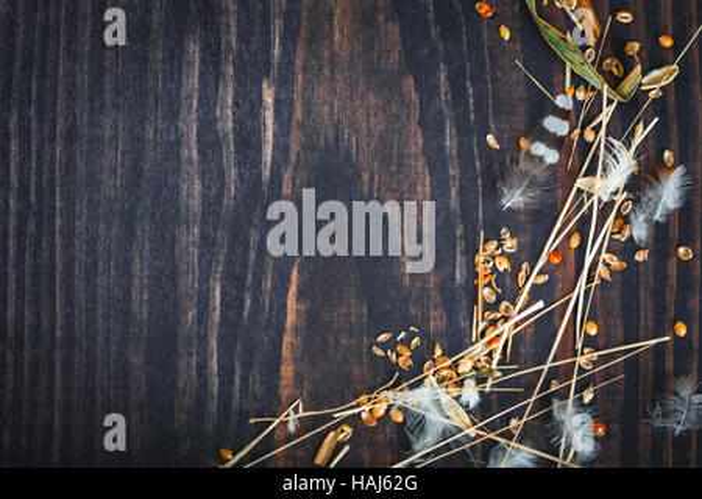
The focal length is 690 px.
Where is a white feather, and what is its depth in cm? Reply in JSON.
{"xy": [659, 201], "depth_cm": 19.3}
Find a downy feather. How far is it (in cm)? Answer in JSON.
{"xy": [537, 161], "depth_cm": 19.2}
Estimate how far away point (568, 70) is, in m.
0.192
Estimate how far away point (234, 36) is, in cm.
19.1
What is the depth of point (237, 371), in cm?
19.4
